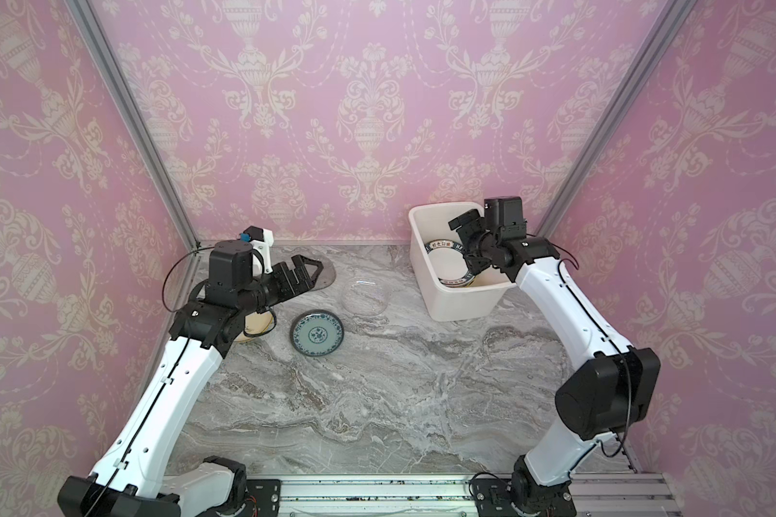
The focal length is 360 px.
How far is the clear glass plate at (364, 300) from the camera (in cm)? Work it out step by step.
Edges: (350, 285), (379, 314)
Actual size: about 12.9 cm
Apparent size = sqrt((379 - 350)^2 + (314 - 285)^2) = 41 px
Depth = focal length * actual size / apparent size = 360 * 12.9 / 41 = 113.3 cm
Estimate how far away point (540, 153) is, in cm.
101.3
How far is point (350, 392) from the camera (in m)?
0.906
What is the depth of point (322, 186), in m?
1.099
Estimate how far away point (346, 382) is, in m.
0.922
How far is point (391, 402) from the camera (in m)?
0.888
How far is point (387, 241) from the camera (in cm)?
127.7
